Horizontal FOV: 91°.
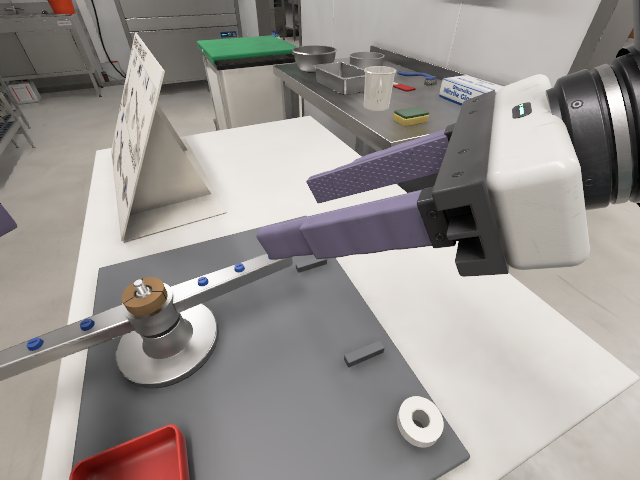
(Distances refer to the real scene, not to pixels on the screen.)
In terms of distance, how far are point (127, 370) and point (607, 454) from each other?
153.3cm

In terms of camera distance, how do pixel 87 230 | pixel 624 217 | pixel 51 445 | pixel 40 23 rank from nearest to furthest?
pixel 51 445 < pixel 87 230 < pixel 624 217 < pixel 40 23

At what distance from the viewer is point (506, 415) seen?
35.0cm

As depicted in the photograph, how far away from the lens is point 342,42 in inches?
81.44

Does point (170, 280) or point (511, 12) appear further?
point (511, 12)

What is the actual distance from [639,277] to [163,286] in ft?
7.721

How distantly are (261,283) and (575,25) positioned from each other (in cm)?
117.6

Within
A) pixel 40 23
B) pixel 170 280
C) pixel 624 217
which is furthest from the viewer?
pixel 40 23

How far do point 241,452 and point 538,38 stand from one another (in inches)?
53.80

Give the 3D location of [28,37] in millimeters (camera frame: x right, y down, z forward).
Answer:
(-3302, -2294, 3592)

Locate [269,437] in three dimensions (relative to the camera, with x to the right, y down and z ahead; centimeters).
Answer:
(-5.1, 20.1, 32.3)

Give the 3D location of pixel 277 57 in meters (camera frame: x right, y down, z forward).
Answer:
(-0.272, -1.167, 2.028)

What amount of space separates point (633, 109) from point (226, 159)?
0.808 meters

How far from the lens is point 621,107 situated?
12.0 centimetres

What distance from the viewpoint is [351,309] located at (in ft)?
1.459

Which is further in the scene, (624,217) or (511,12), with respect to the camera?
(624,217)

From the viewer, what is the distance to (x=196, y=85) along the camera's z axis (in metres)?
4.603

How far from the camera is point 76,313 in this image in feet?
1.494

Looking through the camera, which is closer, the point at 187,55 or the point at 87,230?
the point at 87,230

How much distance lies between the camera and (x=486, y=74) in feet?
4.012

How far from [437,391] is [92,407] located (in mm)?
386

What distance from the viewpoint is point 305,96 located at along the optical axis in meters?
1.462

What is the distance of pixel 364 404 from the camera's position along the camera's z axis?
1.141ft
